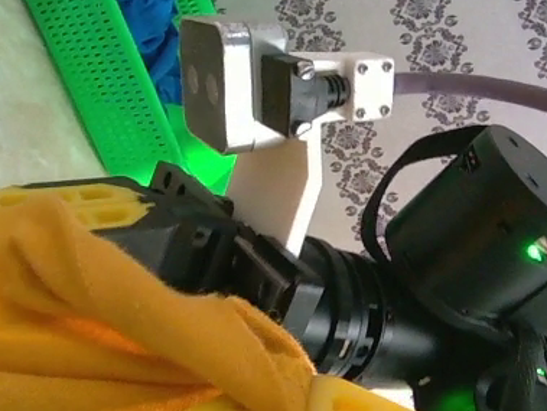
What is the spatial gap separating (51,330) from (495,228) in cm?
14.6

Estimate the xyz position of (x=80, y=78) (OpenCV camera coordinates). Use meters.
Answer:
(-0.179, -0.118, 0.530)

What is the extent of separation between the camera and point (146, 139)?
521mm

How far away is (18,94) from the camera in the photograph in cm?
48.8

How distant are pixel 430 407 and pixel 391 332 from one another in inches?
1.79

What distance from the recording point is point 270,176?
194 mm

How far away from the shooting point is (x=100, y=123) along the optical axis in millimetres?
543

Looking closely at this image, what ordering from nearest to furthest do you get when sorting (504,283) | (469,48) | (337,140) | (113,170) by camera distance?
(504,283)
(113,170)
(469,48)
(337,140)

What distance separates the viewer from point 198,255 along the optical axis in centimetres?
17.9

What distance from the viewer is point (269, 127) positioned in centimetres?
17.5

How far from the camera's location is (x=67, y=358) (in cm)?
10.3

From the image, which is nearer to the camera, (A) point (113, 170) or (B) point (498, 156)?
(B) point (498, 156)

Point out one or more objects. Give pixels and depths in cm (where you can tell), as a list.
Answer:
- green basket [90, 36]: 50.3 cm
- mustard t-shirt [18, 325]

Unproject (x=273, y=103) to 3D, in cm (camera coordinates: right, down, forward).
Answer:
(0.0, -3.1, 17.1)

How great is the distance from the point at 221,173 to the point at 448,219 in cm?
45.8

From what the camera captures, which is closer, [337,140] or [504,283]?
[504,283]

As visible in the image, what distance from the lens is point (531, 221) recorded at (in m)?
0.186

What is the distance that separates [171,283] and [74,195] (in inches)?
1.67
